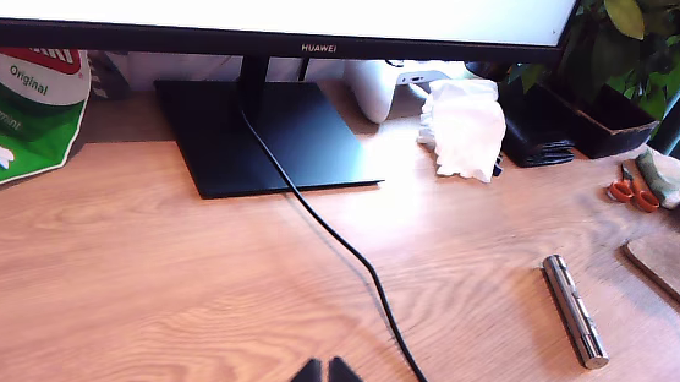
object width the white tissue near (461, 121) (centimeters) ... 9.0
camera range to the monitor (centimeters) ... 49.4
the white tissue near (461, 121) distance from lens (centimeters) ... 59.2
viewer distance to the plant (centimeters) ... 56.9
